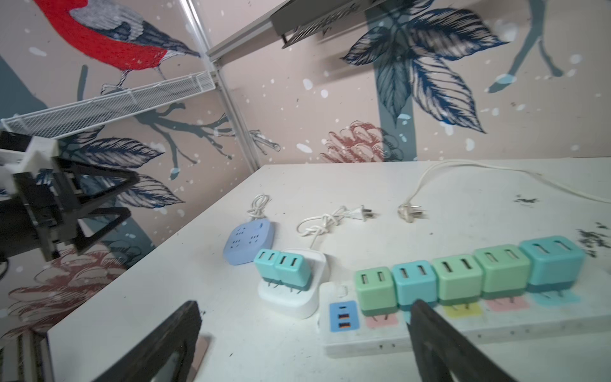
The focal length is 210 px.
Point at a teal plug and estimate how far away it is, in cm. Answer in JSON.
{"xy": [293, 271], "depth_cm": 28.1}
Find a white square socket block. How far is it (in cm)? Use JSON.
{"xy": [296, 303], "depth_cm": 29.4}
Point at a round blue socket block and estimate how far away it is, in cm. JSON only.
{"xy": [251, 237], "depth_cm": 45.1}
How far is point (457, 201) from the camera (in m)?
0.397
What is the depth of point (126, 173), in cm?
28.5
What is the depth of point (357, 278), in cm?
24.3
